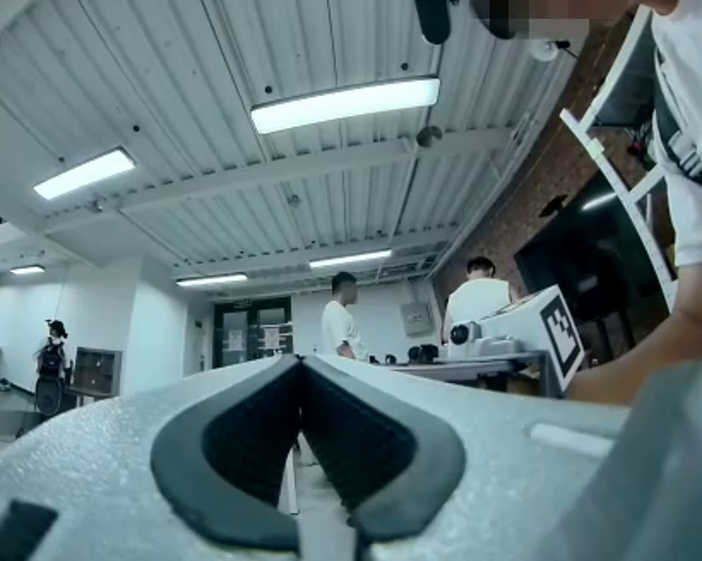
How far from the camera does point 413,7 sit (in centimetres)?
123.5

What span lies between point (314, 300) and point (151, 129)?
3979mm

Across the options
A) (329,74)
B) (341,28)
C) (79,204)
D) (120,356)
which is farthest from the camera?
(120,356)

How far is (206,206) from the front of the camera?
2806mm

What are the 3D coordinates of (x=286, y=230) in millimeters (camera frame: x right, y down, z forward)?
(-953, -748, 3726)

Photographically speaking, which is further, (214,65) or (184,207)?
(184,207)

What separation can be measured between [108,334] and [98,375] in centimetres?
68.3

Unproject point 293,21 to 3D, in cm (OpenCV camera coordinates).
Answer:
(-31.3, -174.0, 118.4)

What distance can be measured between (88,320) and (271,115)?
461.1cm

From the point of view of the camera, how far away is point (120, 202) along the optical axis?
2223 mm

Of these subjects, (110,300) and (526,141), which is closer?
(526,141)

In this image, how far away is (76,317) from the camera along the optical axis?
3.05m

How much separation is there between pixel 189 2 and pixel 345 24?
109.3 centimetres

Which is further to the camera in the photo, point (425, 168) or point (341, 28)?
point (425, 168)

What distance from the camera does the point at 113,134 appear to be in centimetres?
151.0

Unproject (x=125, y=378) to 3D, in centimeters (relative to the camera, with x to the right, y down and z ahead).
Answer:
(-321.0, 164.0, 293.8)

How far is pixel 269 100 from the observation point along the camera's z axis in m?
1.73

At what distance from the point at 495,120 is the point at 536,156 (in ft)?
1.96

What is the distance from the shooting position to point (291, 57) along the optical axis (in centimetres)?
143.4

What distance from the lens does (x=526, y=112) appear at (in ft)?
6.76

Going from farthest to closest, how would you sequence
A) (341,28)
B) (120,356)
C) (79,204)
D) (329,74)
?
1. (120,356)
2. (79,204)
3. (329,74)
4. (341,28)

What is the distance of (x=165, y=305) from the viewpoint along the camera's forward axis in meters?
3.96

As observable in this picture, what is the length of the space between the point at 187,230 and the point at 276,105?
2.68m
